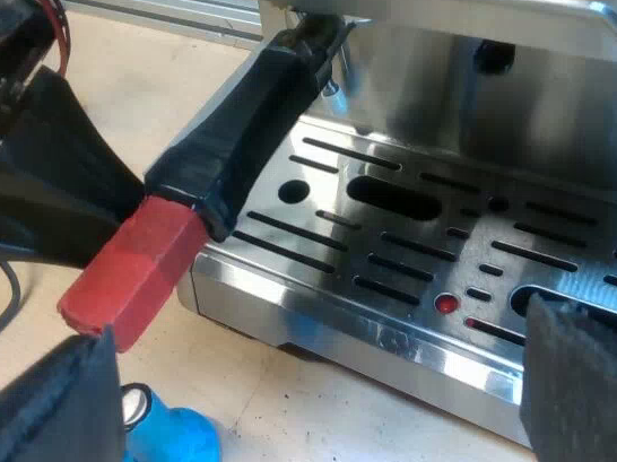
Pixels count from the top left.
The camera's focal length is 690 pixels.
Prompt: Could you estimate how far the point at (x=286, y=336) is from the camera? Round it. Say it as you would aloud.
Response: Thirty-eight centimetres.

Prompt: Compute the depth of the point at (x=321, y=320) in camera coordinates. Round it. Say it as you would aloud.
Response: Thirty-five centimetres.

Prompt: Compare the point at (x=596, y=55) with the point at (x=597, y=110): which one is closer to the camera?
Response: The point at (x=596, y=55).

Prompt: Is the distance from the camera to the point at (x=87, y=217) smaller than the distance from the camera to the point at (x=492, y=451)? Return a boolean.
Response: True

Prompt: the depth at the point at (x=11, y=173)? Round it. Say it as you would aloud.
Response: Twenty centimetres.

